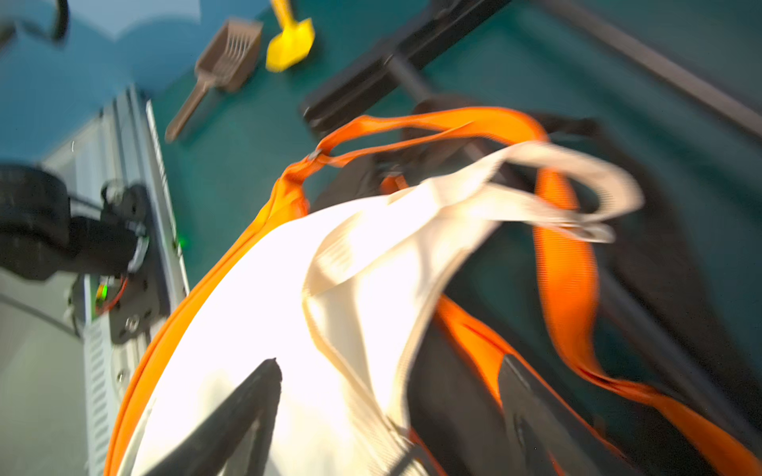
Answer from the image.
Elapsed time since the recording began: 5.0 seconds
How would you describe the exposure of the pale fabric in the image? Overexposed in places
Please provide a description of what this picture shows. A close view from a gripper shows a white fabric item with cream and orange straps lying over dark material on a green surface, with a brown slotted scoop, a yellow tool and robotic equipment nearby.
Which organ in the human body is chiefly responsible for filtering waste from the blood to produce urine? The kidneys filter waste from the blood to produce urine.
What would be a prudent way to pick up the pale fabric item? Grasp a clear fold of the fabric gently and keep the loose straps from snagging.
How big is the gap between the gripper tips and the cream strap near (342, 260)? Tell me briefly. I'd put it at 0.090 metres.
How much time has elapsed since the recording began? The elapsed time is 5.0 seconds.
